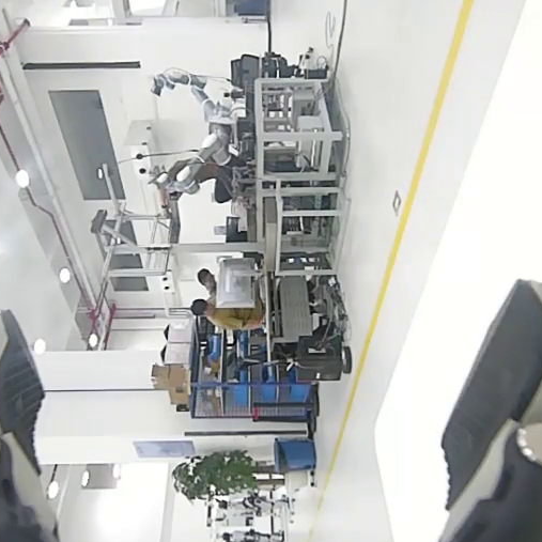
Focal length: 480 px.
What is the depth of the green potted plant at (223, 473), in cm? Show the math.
Real size ≈ 106.7 cm
Edges: (174, 483), (254, 467)
Apparent size = √((254 - 174)² + (483 - 467)²) = 82 px
Distance = focal length × real size / apparent size = 480 × 106.7 / 82 = 624.6 cm
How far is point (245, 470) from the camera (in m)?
6.10
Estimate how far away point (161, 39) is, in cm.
649.3
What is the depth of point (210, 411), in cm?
571.5
